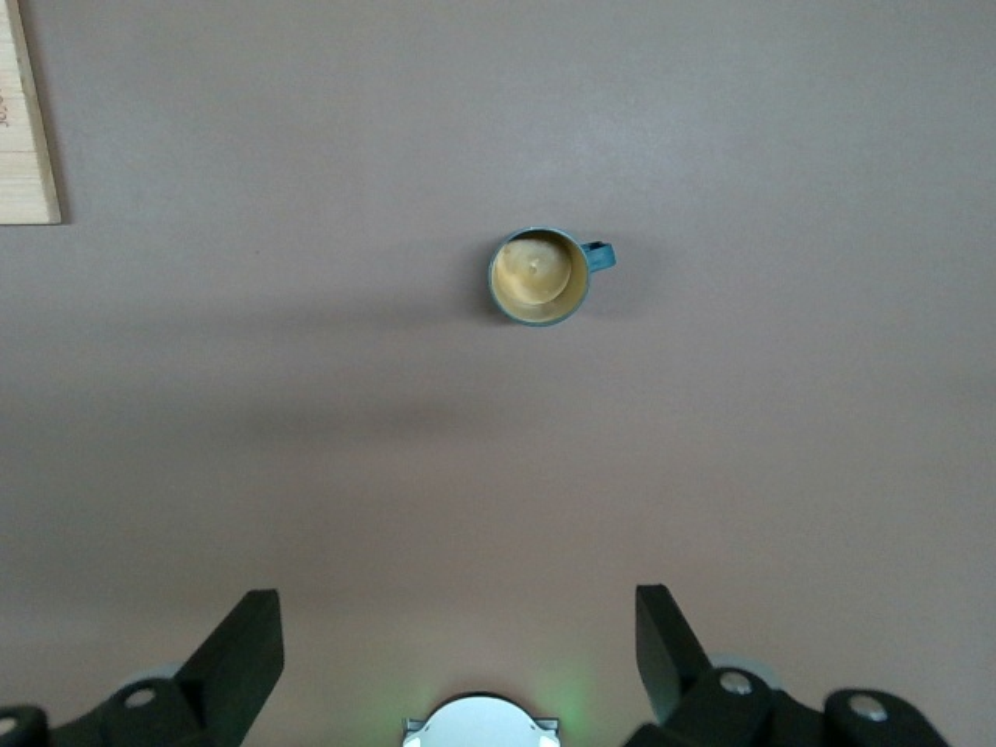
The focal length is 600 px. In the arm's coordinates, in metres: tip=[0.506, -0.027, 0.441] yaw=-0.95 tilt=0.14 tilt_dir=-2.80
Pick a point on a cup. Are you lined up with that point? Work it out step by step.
Cup: pixel (540, 268)
Spot straight below the gripper: (502, 324)
Gap right in the image ≈ 0.038 m
Gap up in the image ≈ 0.054 m
Image right, in the arm's axes = (cos(yaw), sin(yaw)) = (cos(-0.95), sin(-0.95)) = (0.582, -0.813)
Image up, in the arm's axes = (-sin(yaw), cos(yaw)) = (0.813, 0.582)
Move = gap right * image right + gap up * image up = 0.038 * (0.582, -0.813) + 0.054 * (0.813, 0.582) = (0.066, 0.001) m
Goal = tip + move = (0.506, -0.027) + (0.066, 0.001) = (0.572, -0.026) m
Distance to move = sqrt(0.066^2 + 0.001^2) = 0.066 m
Lined up (within 0.02 m)? 0.066 >= 0.02, so no
